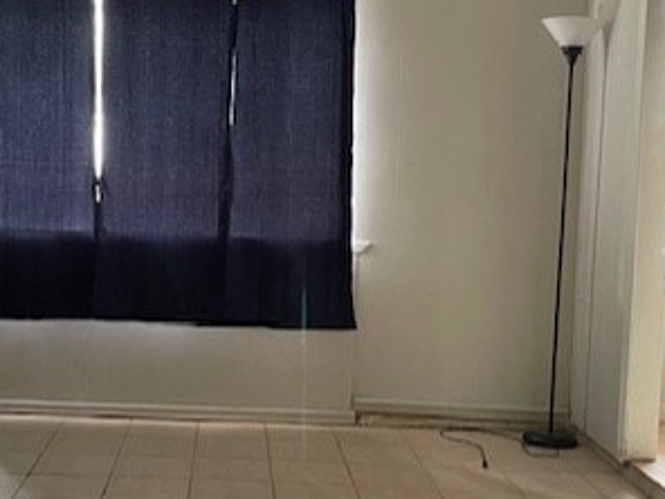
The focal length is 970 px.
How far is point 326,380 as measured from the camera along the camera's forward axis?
468cm

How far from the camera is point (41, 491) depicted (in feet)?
11.5

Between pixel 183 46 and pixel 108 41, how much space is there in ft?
1.13

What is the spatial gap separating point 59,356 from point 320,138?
161cm

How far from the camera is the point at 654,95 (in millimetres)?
4064

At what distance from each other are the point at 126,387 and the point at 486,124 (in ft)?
6.92

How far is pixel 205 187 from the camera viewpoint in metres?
4.49

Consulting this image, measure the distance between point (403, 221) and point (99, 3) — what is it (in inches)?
69.2

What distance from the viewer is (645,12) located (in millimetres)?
4070

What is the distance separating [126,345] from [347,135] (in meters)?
1.43

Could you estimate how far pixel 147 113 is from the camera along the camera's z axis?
444 centimetres

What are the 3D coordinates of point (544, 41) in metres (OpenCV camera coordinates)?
(0.97, -0.97, 4.71)

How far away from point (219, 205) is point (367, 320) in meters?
0.91

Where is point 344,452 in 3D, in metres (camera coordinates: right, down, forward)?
(0.04, 0.88, 4.26)

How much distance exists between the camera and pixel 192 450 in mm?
4141

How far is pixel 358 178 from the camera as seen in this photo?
4.67 meters

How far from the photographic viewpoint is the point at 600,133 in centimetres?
454

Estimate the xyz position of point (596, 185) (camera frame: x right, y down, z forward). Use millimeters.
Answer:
(1168, -290, 4583)
